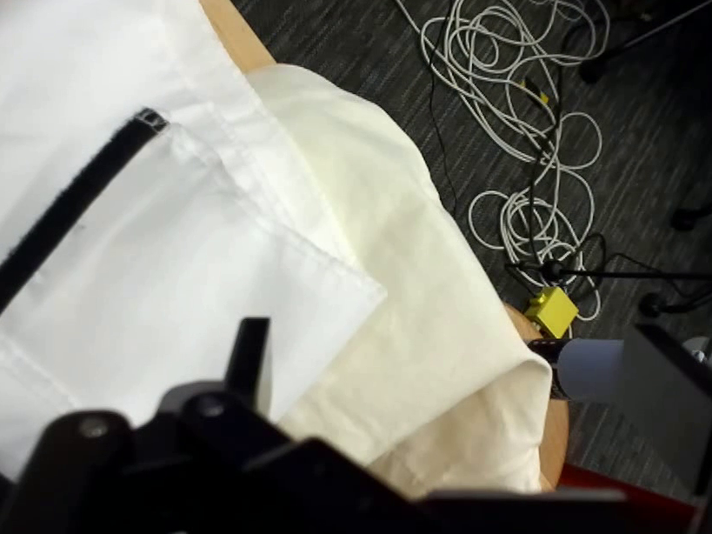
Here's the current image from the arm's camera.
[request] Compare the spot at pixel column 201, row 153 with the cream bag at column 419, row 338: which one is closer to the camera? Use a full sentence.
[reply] Between the spot at pixel column 201, row 153 and the cream bag at column 419, row 338, the one that comes first in depth is the spot at pixel column 201, row 153.
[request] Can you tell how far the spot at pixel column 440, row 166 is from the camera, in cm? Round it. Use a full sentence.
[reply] The spot at pixel column 440, row 166 appears at a camera distance of 154 cm.
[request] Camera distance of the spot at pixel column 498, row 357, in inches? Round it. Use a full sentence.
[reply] The camera sees the spot at pixel column 498, row 357 at a depth of 12 in.
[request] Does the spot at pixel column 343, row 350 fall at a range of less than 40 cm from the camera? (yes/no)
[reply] yes
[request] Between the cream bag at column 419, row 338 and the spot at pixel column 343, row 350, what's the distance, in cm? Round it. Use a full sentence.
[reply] Measured in 3D, the distance from the cream bag at column 419, row 338 to the spot at pixel column 343, row 350 is 4 cm.
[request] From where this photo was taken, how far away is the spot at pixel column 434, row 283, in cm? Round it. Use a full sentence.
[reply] Along the camera's viewing axis, the spot at pixel column 434, row 283 is 32 cm out.
